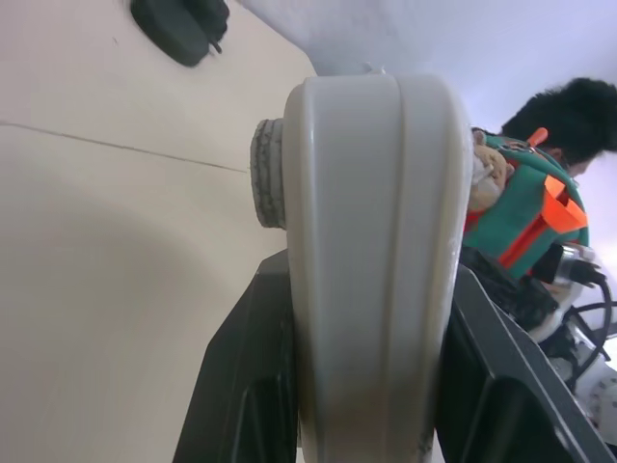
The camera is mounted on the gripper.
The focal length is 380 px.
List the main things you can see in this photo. White rounded object, dark gripper fingers, pale tabletop, black object, pile of colourful items, black cable
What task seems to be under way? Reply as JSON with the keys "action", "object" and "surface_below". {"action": "holding or gripping", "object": "glossy white rounded object with a ridged grey knob", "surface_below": "pale tabletop"}
the spot at 121,144 or the spot at 171,33 nearer to camera I'd say the spot at 121,144.
What's the z-distance of the spot at 306,53 from the camera in inches? Round it. Somewhere near 29 inches.
Given 1.2 inches, is the point seen at 371,251 nearer the camera than that? No
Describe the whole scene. A glossy white object with rounded edges and a ridged grey knob on its side sits between two dark gripper fingers, above a pale tabletop with a thin dark line across it. A small black object lies near the top left. On the right, beyond the table, is a blurry jumble of green, orange and black items, with a pale grey surface behind.
